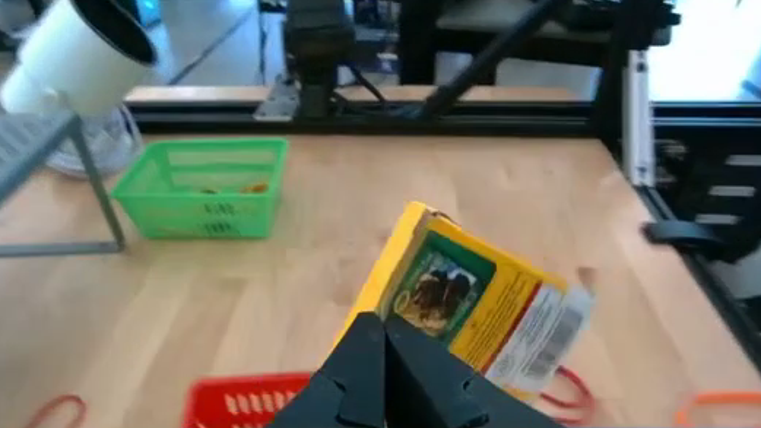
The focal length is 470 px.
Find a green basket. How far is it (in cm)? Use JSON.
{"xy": [189, 176], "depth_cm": 52.4}
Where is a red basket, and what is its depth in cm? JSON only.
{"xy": [234, 403], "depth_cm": 26.3}
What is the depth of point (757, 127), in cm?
54.8
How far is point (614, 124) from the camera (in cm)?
56.6
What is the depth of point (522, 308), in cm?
14.5
